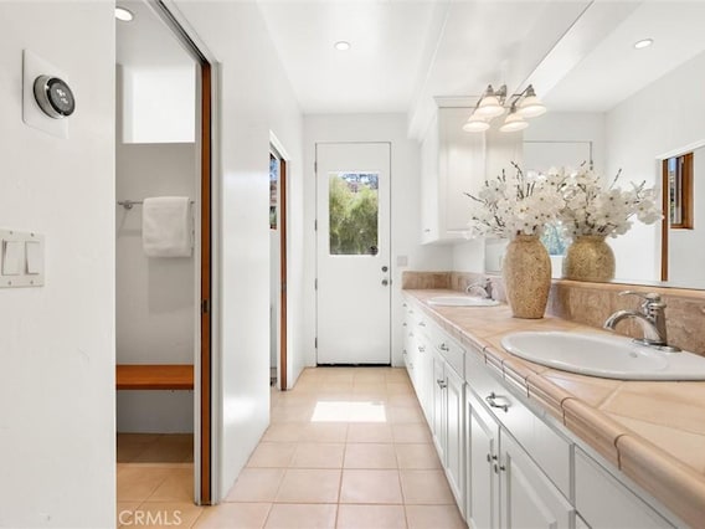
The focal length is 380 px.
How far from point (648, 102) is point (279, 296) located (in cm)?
274

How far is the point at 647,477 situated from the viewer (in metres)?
0.45

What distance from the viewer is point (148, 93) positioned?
2927 millimetres

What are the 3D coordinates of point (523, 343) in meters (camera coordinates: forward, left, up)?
(1.15, -0.52, -0.24)

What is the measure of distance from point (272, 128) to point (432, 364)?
6.31 ft

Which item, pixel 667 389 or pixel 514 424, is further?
pixel 514 424

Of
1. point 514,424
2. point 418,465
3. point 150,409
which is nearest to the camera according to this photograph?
point 514,424

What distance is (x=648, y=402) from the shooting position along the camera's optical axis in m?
0.62

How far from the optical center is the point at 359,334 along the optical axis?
399cm

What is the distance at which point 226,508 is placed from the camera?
1.72m

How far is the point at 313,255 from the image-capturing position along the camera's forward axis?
3.98m

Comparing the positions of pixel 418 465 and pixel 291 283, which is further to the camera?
pixel 291 283

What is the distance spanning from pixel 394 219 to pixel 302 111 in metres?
1.44

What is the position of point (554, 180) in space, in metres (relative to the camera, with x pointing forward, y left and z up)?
(1.61, -0.86, 0.36)

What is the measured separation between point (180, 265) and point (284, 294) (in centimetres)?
104

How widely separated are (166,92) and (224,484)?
2744 millimetres

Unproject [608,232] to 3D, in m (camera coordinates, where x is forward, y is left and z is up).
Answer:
(1.51, -1.03, 0.13)

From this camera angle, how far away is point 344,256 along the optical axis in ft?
13.1

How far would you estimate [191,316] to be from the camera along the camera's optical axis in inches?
98.2

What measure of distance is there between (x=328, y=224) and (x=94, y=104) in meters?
3.09

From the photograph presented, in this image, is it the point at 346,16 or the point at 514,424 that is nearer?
the point at 514,424

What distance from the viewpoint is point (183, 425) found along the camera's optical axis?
2497mm

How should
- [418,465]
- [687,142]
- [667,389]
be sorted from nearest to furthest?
[667,389] < [687,142] < [418,465]
